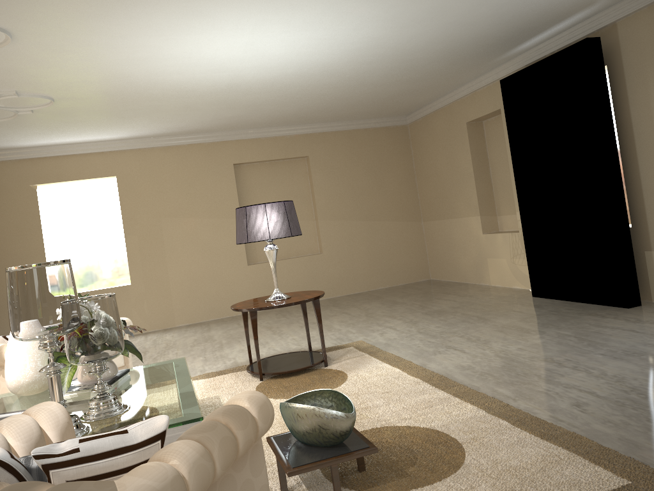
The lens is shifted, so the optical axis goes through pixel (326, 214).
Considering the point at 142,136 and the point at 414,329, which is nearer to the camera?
the point at 414,329

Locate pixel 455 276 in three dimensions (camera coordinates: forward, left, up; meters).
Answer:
(7.42, -1.69, -0.80)

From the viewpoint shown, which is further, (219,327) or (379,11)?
(219,327)

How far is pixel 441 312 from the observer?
213 inches

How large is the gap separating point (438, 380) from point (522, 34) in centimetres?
317

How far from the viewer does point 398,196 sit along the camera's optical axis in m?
8.02

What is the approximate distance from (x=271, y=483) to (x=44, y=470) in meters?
1.22

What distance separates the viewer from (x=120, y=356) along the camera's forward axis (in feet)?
12.5

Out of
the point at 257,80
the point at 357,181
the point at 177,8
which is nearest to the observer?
the point at 177,8

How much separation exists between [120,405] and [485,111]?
5072 millimetres

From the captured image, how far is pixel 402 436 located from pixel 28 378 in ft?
6.38

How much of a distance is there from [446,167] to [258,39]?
3838 mm

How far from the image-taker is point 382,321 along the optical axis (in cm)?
538

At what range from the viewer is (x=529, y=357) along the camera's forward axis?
3.48 m

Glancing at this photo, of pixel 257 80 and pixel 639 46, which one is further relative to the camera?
pixel 257 80

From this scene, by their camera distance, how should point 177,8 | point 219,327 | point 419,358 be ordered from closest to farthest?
point 177,8, point 419,358, point 219,327

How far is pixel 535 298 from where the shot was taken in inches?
212

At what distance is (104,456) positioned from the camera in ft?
3.98

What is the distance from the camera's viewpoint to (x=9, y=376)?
2.95 meters

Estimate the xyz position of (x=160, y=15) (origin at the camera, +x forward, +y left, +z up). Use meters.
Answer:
(3.40, 1.00, 1.20)

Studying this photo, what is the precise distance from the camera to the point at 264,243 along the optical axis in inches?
298

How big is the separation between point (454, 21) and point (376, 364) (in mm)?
2589

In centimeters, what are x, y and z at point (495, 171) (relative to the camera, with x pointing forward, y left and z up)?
(666, -199, 51)
